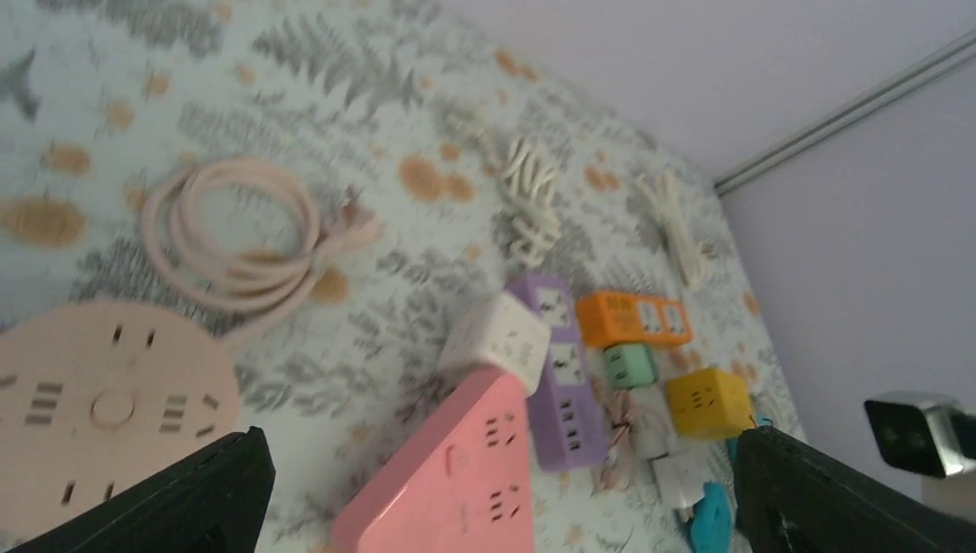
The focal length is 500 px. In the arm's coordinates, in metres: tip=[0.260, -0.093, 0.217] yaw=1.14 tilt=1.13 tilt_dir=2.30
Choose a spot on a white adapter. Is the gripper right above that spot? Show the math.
White adapter: pixel (500, 334)
Going straight down, the gripper lands at: (214, 524)
Gap right in the image ≈ 0.135 m
Gap up in the image ≈ 0.118 m
Image right, in the arm's axes = (cos(yaw), sin(yaw)) = (cos(1.14), sin(1.14)) = (0.418, 0.909)
Image up, in the arm's axes = (-sin(yaw), cos(yaw)) = (-0.909, 0.418)
Move = gap right × image right + gap up × image up = 0.135 × (0.418, 0.909) + 0.118 × (-0.909, 0.418) = (-0.051, 0.172) m
New position = tip + move = (0.260, -0.093) + (-0.051, 0.172) = (0.209, 0.079) m
Distance to move = √((-0.051)² + 0.172²) = 0.179 m
Lined up (within 0.02 m)? 0.179 ≥ 0.02, so no
